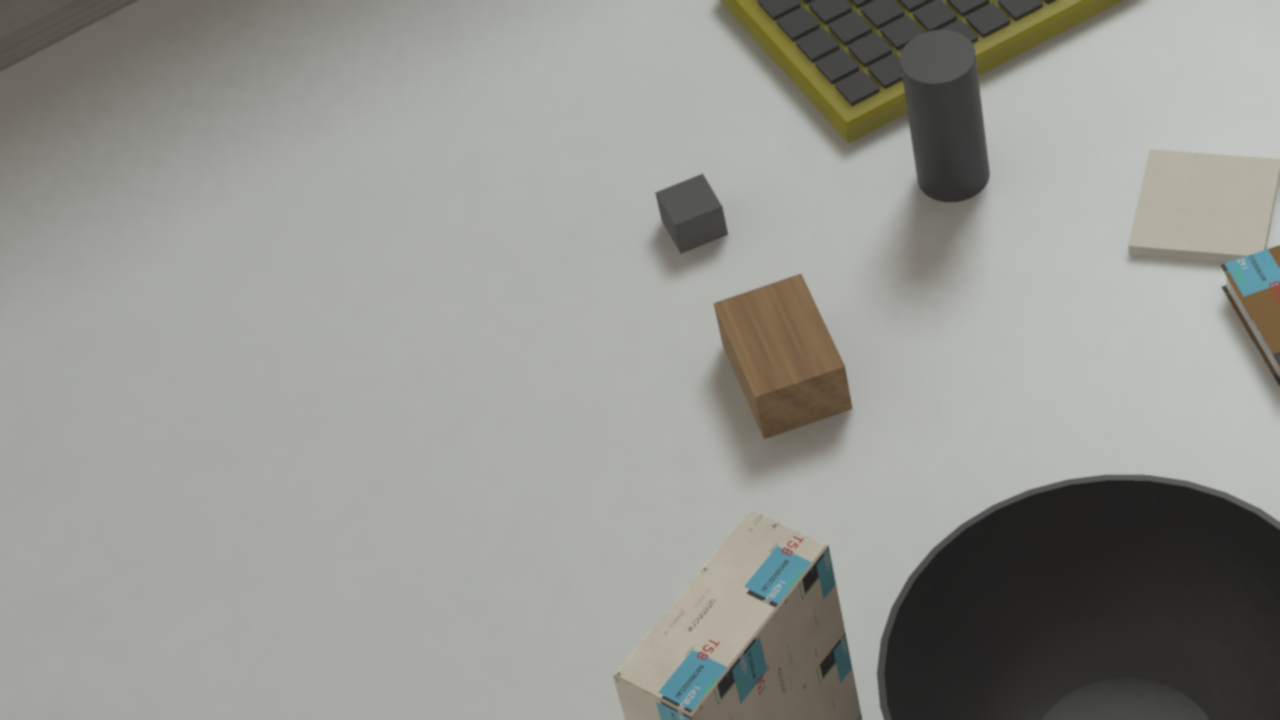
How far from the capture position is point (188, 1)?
1829 millimetres

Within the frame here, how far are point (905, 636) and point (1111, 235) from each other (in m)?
0.29

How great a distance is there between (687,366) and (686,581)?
12.5cm

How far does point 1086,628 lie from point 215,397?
1.454 ft

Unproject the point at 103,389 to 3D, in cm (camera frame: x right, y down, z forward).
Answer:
(-25.8, 1.4, 165.6)

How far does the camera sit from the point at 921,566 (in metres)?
1.42

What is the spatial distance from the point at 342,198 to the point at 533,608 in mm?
285

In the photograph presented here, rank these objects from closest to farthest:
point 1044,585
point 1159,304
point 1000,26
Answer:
point 1044,585
point 1159,304
point 1000,26

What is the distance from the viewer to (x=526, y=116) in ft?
5.68

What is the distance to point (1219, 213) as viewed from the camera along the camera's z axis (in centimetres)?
160.7

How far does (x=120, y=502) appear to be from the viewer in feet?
5.27

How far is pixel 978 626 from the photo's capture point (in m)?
1.44

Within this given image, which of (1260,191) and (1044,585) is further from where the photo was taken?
(1260,191)

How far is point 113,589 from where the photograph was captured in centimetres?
157.4

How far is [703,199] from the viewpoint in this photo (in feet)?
5.40

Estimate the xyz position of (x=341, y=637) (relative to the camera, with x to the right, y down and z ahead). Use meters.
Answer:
(-0.133, 0.124, 1.535)

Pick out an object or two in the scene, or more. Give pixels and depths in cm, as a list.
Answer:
- tile (1204,206): 161.1 cm
- cylinder (945,115): 160.2 cm

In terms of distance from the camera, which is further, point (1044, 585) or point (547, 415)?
point (547, 415)
